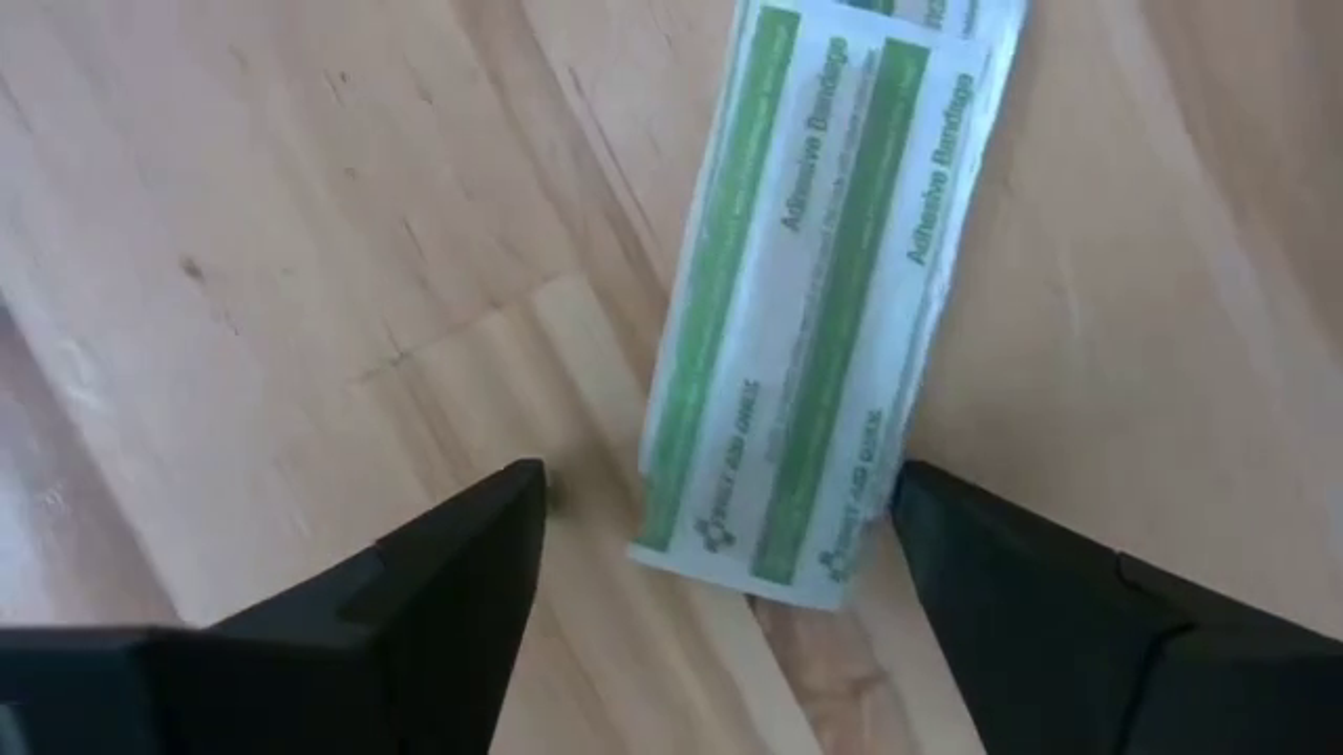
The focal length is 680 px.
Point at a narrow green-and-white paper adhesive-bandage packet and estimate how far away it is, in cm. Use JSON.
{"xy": [861, 101], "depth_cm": 10.0}
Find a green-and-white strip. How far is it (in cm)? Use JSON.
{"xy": [720, 248], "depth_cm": 10.4}
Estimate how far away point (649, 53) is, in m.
0.10
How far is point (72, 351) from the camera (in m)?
0.11
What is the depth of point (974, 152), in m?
0.10
